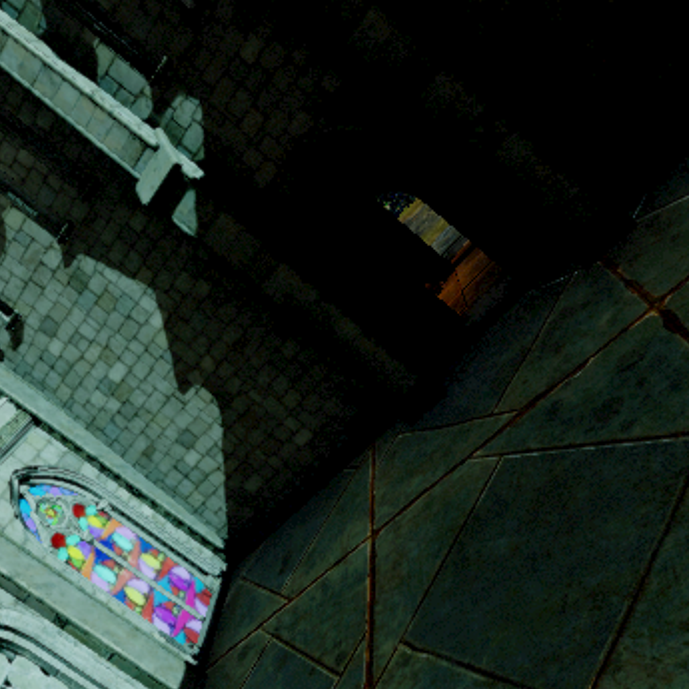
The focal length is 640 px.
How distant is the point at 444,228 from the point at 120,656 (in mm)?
12919

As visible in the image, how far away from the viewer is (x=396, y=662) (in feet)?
20.9

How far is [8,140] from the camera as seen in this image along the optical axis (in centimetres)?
978

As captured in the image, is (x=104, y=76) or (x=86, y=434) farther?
(x=86, y=434)

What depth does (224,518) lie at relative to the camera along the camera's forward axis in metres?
12.0

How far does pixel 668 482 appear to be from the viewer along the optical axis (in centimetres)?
543

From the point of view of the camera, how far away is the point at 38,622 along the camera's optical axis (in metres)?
8.53

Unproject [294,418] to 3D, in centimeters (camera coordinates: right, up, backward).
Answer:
(-94, -132, -1111)

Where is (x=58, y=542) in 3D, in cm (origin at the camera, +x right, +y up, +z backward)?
(-497, -345, -1024)

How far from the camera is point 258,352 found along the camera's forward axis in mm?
10760

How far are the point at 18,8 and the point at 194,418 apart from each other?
7.03 m

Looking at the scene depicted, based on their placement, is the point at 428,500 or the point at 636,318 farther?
the point at 428,500

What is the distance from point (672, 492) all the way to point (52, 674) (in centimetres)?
824

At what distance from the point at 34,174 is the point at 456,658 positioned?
9254 mm

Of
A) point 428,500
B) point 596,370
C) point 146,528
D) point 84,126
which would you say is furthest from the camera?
point 146,528

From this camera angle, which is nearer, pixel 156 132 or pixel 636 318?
pixel 636 318

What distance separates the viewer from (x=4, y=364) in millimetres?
11344

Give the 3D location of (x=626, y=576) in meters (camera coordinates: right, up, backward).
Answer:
(2.03, -1.74, -5.08)

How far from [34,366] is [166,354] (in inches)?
108

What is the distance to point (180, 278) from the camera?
10454 millimetres

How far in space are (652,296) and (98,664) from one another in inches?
342

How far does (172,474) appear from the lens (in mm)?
11791

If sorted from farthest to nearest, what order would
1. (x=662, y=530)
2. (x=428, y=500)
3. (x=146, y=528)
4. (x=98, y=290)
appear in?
(x=146, y=528), (x=98, y=290), (x=428, y=500), (x=662, y=530)
